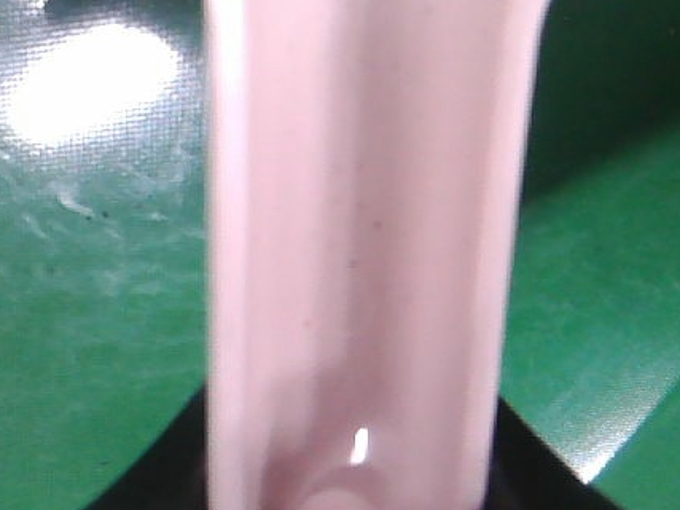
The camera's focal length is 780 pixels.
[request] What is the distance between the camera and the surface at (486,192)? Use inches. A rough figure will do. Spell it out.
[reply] Four inches.
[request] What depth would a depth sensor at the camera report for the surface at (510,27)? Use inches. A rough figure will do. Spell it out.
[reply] Four inches.
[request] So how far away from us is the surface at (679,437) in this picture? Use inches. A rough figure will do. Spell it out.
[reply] Eight inches.
